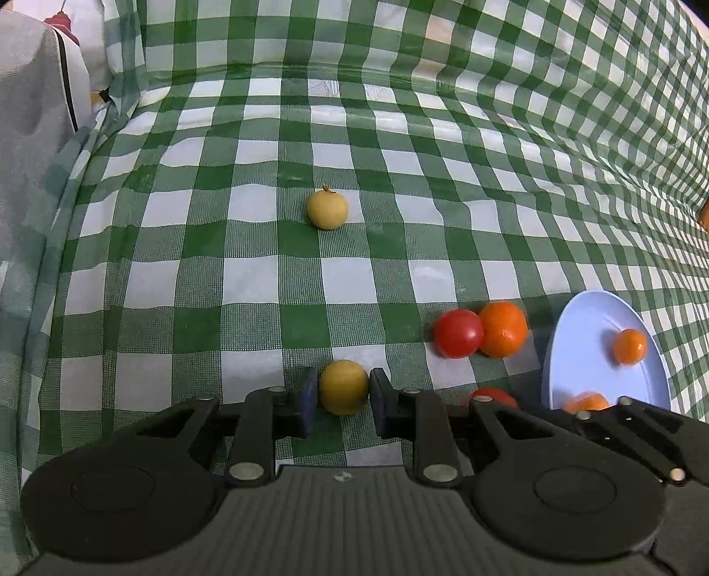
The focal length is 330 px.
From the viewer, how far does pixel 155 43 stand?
0.22 meters

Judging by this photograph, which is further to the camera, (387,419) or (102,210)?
(102,210)

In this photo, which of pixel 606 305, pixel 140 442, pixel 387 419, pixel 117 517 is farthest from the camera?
pixel 606 305

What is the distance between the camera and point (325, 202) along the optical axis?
204mm

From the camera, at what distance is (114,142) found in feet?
0.71

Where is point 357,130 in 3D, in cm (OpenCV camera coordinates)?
(1.1, -15.0, 27.4)

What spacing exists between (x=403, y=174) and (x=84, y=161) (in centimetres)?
27.0

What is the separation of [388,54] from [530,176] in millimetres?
211

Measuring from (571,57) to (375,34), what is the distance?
0.951 feet

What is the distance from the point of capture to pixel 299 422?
9.4cm

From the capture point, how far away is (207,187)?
0.21 m

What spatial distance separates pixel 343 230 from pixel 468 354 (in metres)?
0.12

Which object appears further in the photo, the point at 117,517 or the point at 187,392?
the point at 187,392

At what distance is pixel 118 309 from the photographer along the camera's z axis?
159 mm

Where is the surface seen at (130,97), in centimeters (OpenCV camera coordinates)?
(-20.6, -19.0, 22.1)

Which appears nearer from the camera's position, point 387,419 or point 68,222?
point 387,419

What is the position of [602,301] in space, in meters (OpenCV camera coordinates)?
(0.229, 0.006, 0.227)

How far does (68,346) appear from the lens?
14.2 cm

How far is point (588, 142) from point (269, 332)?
1.916 ft

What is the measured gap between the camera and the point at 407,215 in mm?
237

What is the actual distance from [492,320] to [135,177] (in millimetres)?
273

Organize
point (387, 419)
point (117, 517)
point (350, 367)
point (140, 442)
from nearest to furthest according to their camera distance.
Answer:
point (117, 517) → point (140, 442) → point (387, 419) → point (350, 367)

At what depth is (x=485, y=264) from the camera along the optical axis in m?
0.24
